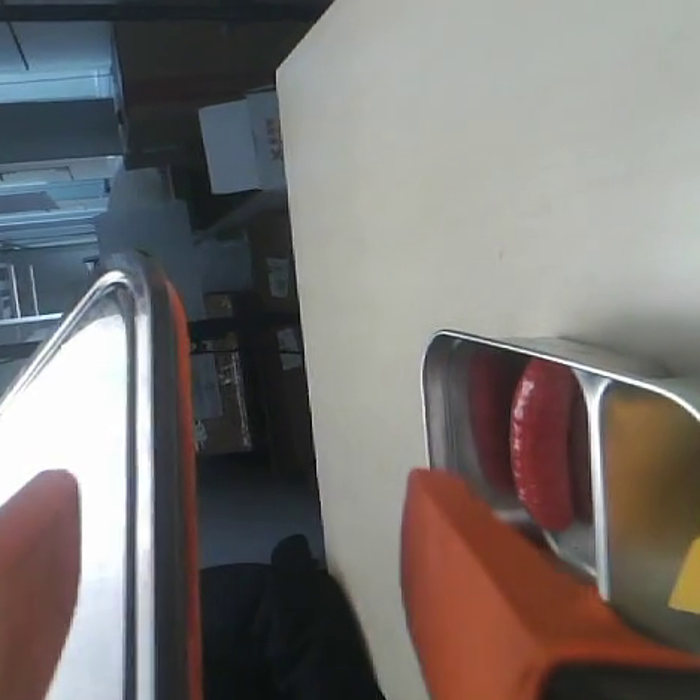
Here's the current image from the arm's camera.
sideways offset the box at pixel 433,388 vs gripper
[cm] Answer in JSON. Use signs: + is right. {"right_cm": 10.6}
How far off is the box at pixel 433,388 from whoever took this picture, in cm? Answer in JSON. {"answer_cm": 40.9}
